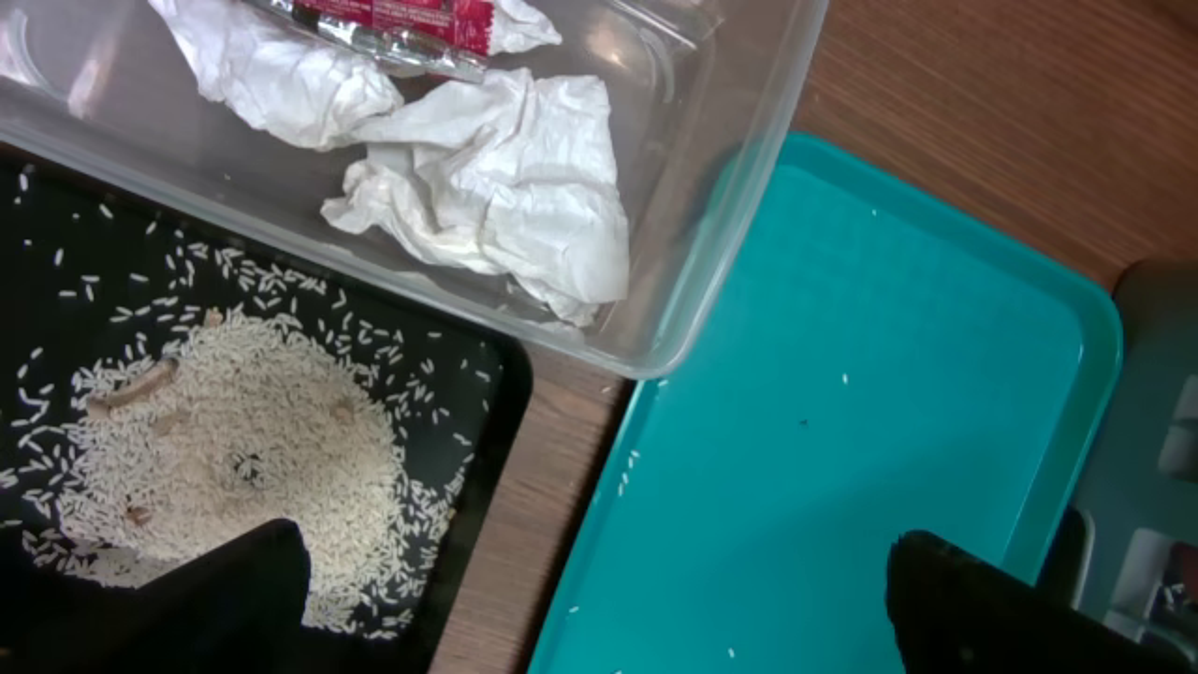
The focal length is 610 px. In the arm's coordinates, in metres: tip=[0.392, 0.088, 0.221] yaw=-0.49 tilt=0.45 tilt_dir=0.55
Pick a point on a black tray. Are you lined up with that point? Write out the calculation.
Black tray: at (51, 216)
Going straight down, the gripper lands at: (494, 373)
Gap right in the picture ≈ -0.190 m
Gap up in the picture ≈ 0.072 m
Picture right, in the arm's axes = (cos(yaw), sin(yaw)) = (cos(-0.49), sin(-0.49)) = (0.882, -0.471)
Picture up, in the arm's axes = (-sin(yaw), cos(yaw)) = (0.471, 0.882)
Move = gap right × picture right + gap up × picture up = -0.190 × (0.882, -0.471) + 0.072 × (0.471, 0.882) = (-0.134, 0.153) m
New position = tip + move = (0.392, 0.088) + (-0.134, 0.153) = (0.258, 0.241) m
Distance to move = √((-0.134)² + 0.153²) = 0.203 m
Lined up (within 0.02 m)? 0.203 ≥ 0.02, so no
